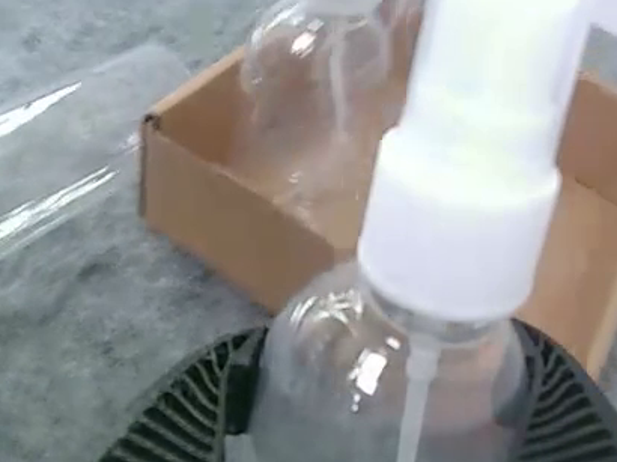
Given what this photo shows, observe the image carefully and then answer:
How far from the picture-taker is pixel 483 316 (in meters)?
0.095

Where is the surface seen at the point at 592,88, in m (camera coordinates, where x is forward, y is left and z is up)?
(0.345, -0.150, 0.075)

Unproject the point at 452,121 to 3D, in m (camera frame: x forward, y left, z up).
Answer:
(0.082, -0.018, 0.014)

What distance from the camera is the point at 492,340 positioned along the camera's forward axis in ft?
0.340

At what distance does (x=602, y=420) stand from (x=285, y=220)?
17.2 centimetres

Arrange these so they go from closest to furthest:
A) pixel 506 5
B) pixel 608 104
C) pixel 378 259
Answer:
1. pixel 506 5
2. pixel 378 259
3. pixel 608 104

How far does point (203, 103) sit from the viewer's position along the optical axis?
29.6 centimetres

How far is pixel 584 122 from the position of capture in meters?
0.356

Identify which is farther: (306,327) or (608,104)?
(608,104)

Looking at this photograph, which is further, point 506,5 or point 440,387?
point 440,387

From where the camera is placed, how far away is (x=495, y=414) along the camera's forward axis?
0.360 ft

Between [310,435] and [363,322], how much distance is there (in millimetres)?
23

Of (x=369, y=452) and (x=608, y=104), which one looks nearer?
(x=369, y=452)

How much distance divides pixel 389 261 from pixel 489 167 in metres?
0.020

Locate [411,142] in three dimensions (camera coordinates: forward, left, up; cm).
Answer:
(8.7, -1.3, 1.2)

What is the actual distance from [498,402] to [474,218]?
0.127 ft

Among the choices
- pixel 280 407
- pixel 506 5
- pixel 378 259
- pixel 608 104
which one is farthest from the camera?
pixel 608 104

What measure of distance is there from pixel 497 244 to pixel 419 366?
26 millimetres

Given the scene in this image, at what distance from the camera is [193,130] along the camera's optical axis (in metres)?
0.298

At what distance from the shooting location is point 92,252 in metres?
0.300

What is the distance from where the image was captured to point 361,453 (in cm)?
11.1

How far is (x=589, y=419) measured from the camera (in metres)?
0.103
